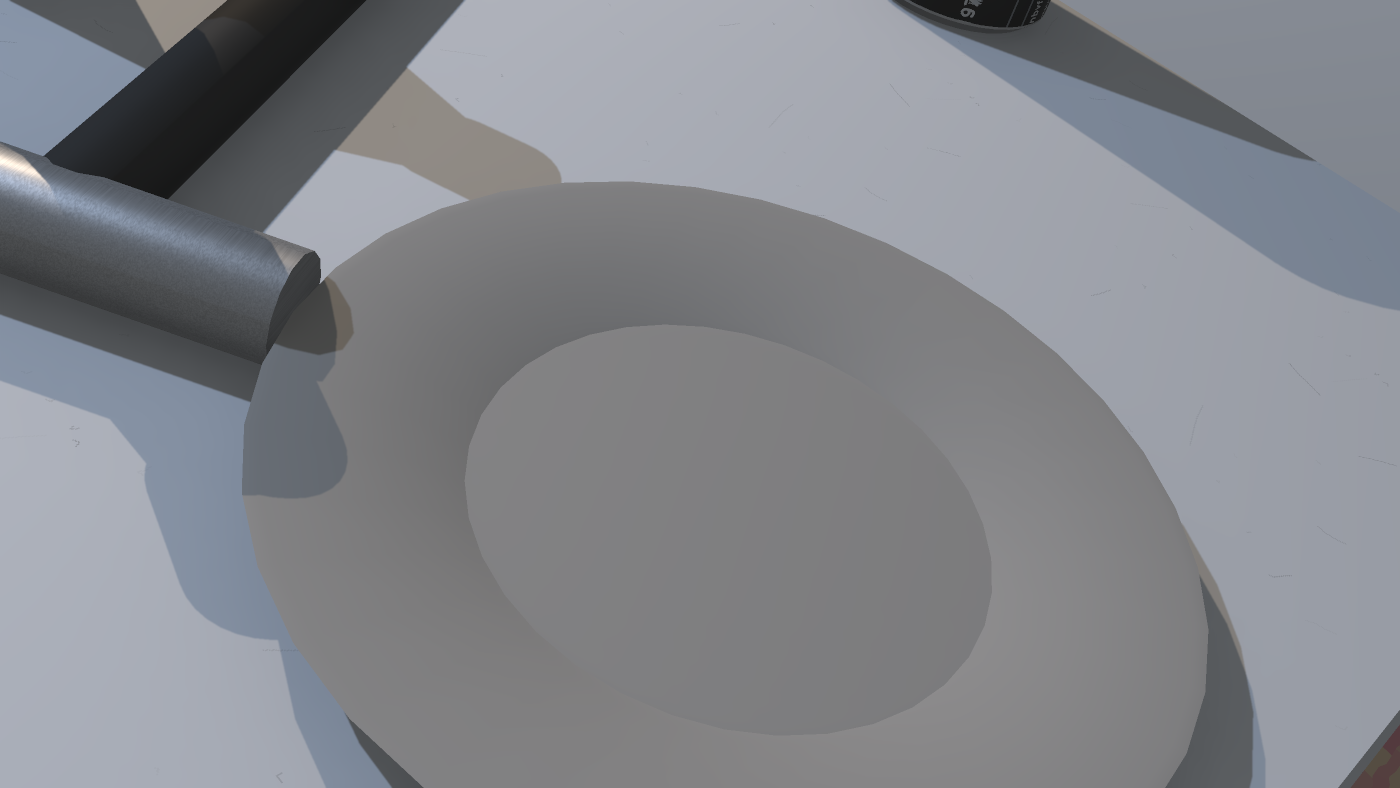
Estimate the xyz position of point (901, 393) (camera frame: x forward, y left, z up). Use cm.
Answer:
(35.0, -4.9, 0.0)

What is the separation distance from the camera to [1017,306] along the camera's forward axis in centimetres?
40.0

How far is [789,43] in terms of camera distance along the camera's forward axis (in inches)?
18.98

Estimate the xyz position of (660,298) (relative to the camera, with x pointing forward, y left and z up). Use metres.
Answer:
(0.352, 0.010, 0.024)

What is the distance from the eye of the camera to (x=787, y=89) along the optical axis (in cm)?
45.9

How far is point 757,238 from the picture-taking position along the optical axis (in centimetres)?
37.1

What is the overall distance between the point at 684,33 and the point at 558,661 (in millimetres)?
264

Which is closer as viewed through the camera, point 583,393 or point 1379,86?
point 583,393

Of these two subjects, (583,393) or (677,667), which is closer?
(677,667)

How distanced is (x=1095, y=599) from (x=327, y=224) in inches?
7.95

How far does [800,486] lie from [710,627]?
0.05m

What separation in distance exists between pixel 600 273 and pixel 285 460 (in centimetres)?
10.2

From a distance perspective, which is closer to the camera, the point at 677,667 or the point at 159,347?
the point at 677,667

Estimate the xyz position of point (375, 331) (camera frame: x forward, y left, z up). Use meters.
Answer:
(0.310, 0.071, 0.014)

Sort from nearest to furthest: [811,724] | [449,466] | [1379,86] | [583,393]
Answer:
[811,724]
[449,466]
[583,393]
[1379,86]

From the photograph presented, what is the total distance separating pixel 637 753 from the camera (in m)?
0.25

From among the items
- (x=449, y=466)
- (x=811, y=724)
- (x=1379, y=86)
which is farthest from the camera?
(x=1379, y=86)

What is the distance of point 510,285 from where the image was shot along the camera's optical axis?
33.6 cm

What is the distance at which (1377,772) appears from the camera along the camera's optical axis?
1.18m

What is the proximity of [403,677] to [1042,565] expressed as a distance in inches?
5.66

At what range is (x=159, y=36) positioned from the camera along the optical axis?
394 millimetres

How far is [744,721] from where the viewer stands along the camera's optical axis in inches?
10.59

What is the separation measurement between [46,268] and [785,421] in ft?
0.54
